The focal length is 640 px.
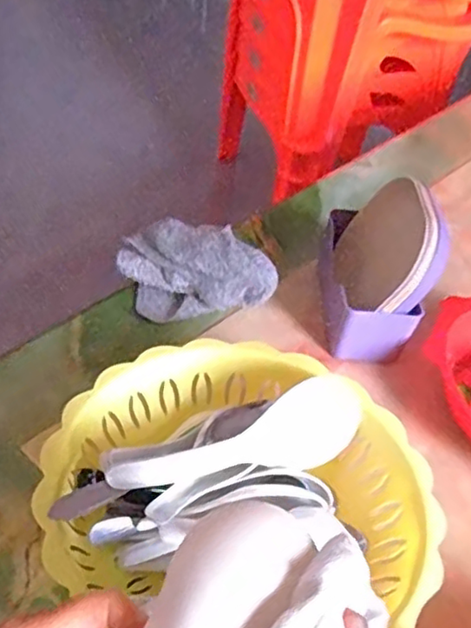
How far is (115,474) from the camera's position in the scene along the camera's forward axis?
0.39 meters

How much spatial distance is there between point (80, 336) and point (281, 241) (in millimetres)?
258

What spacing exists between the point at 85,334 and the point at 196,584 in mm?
357

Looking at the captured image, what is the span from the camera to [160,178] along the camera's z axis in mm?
1889

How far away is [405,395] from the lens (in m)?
0.57

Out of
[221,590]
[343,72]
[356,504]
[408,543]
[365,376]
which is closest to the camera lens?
[221,590]

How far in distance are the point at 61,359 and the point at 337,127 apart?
0.91 metres

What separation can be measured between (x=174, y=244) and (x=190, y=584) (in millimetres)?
397

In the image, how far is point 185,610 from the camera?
0.24 metres

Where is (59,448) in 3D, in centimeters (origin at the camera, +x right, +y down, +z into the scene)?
(-11.4, 8.6, 40.2)

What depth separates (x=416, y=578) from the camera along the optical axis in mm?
370

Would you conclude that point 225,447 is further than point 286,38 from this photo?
No

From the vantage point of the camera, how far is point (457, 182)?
0.82 meters

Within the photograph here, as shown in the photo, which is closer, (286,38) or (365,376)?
(365,376)

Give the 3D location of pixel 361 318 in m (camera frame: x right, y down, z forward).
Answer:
(0.104, 0.005, 0.552)

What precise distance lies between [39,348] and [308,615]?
1.255ft

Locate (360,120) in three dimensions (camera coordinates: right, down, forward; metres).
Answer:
(0.237, -0.369, 1.320)

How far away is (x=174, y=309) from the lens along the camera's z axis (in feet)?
1.94

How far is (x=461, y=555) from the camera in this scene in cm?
47.0

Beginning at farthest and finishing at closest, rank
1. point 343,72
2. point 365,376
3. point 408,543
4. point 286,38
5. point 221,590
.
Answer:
point 286,38, point 343,72, point 365,376, point 408,543, point 221,590

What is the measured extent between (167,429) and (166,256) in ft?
0.61

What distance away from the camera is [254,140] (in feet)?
5.56

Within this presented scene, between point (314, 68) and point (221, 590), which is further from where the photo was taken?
point (314, 68)
